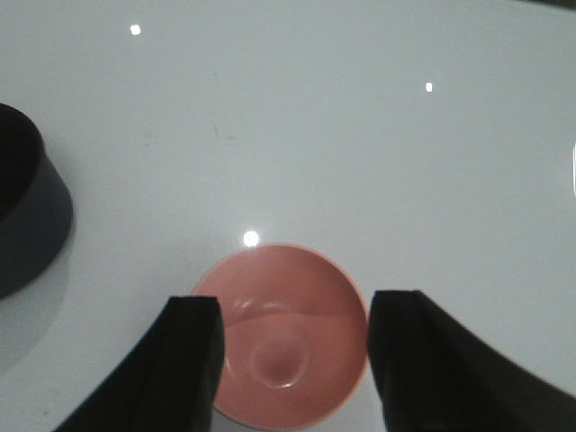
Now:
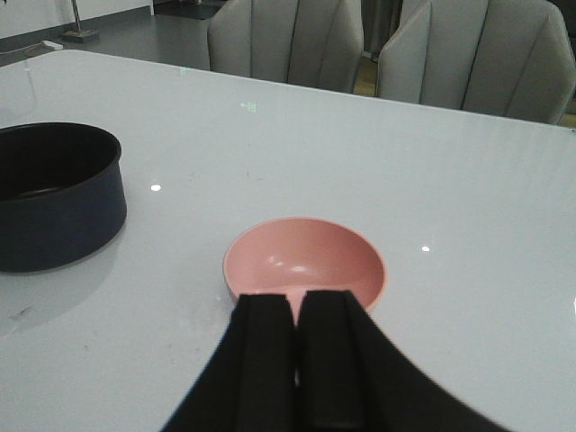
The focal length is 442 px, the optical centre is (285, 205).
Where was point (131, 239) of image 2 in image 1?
[82, 248]
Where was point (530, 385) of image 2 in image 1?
out of view
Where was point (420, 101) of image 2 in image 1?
out of view
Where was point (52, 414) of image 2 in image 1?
out of view
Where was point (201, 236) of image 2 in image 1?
[163, 237]
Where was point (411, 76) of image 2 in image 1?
out of view
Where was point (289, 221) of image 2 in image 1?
[261, 243]
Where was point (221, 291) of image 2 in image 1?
hidden
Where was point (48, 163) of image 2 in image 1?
out of view
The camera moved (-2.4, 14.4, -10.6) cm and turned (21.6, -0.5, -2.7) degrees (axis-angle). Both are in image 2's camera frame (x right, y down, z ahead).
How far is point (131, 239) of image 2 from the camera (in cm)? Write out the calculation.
Same point in image 1: (82, 248)
Lens distortion: small
Corrected for the turn = (82, 248) rotated by (-21.6, 0.5, 2.7) degrees = (58, 420)
Parallax in y = 420 - 239 = 181 px
Pixels from centre = 420 - 205 = 215 px
Depth = (focal length × move down - pixels from centre × move ahead) / parallax = (442 × 14.4 - 215 × (-10.6)) / 181 = (6364.8 - (-2279)) / 181 = 8643.8 / 181 = 47.8 cm
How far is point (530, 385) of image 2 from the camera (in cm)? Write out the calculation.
Same point in image 1: out of view, so can't triangulate
Estimated depth ≈ 34.7 cm
